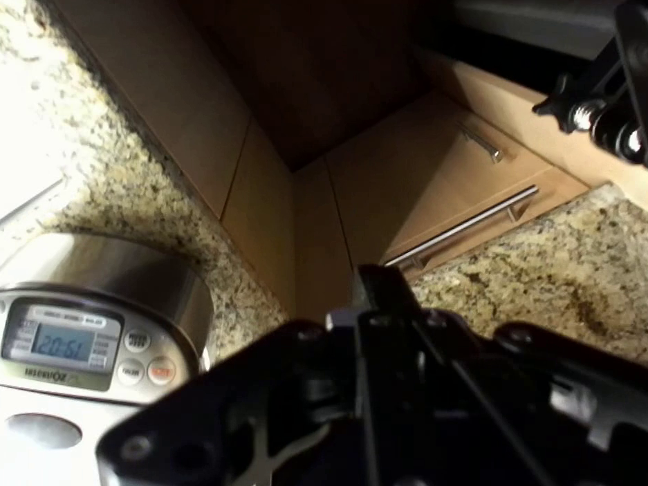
What's the range from the camera to the spot at column 561, row 179? Roughly is fine.
0.65 m
Camera-wise, the spot at column 371, row 208 or the spot at column 96, row 209, which is closer?
the spot at column 96, row 209
am i right that the spot at column 510, row 140 is further from camera than the spot at column 623, row 182
Answer yes or no.
yes
What's the depth to the spot at column 279, row 236? Roughly is fine.
0.82 m
Report the depth value at the spot at column 242, row 164. Roughly is fine.
0.85 m
Between the spot at column 510, row 140 and the spot at column 242, row 164, what's the distance? Roughly is fine.
0.43 m
